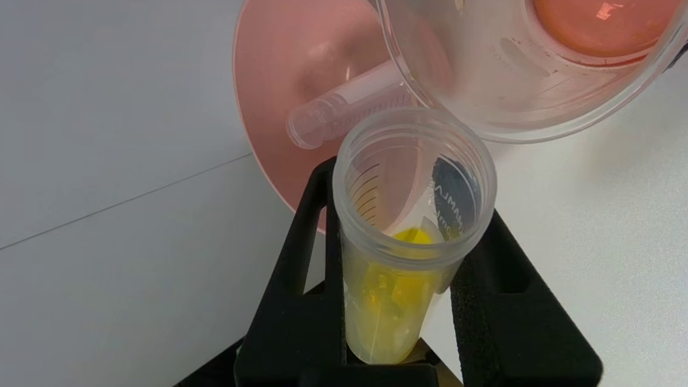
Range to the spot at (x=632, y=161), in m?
0.185 meters.
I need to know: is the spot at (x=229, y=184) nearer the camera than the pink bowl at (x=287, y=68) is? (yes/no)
No.
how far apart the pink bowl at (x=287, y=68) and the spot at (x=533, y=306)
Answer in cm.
23.6 centimeters.
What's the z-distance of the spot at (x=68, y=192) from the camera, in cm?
31.7 centimeters.
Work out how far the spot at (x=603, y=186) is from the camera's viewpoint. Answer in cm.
19.9 centimeters.
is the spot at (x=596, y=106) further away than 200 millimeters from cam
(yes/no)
No.
